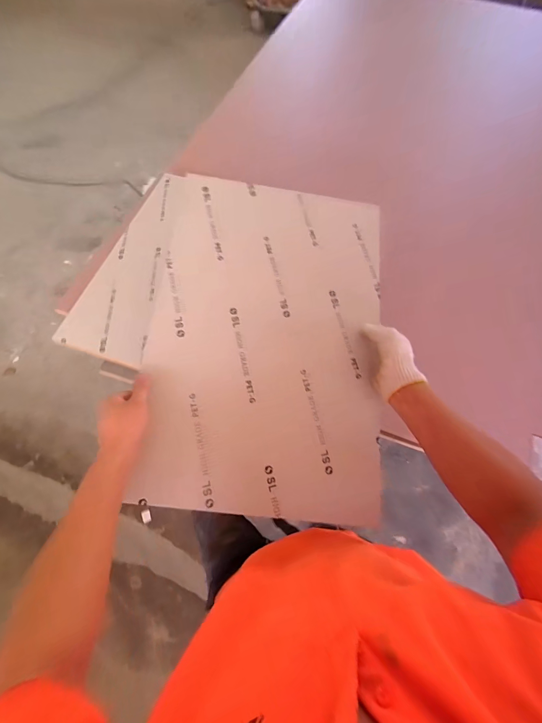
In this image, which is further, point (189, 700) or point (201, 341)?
point (201, 341)

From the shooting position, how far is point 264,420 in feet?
1.682

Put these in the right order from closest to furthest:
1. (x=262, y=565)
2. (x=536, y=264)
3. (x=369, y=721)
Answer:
(x=369, y=721) → (x=262, y=565) → (x=536, y=264)

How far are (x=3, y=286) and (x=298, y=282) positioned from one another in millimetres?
1871

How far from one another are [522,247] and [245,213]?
3.563 ft

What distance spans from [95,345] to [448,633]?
29.63 inches

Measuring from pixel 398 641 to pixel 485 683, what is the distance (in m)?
0.049

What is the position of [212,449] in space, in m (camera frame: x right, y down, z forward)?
(-0.089, 0.134, 0.491)

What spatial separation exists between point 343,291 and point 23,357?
5.624 ft

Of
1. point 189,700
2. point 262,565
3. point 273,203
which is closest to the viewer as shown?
point 189,700

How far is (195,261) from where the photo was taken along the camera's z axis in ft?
1.918

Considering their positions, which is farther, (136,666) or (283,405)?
(136,666)

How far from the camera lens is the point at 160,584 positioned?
1.250 metres

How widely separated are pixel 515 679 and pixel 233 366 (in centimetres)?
43.7

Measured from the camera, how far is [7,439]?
1444 millimetres

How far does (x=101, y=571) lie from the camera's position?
0.359m

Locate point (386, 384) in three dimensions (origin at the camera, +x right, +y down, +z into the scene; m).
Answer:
(0.181, 0.036, 0.506)

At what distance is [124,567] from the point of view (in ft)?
4.086

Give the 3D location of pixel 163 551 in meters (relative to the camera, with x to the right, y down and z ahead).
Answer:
(-0.426, 0.757, 1.287)

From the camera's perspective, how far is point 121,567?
1240 mm

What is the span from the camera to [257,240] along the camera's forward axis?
61.0 cm

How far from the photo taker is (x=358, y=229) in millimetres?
652

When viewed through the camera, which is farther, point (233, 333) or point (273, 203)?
point (273, 203)
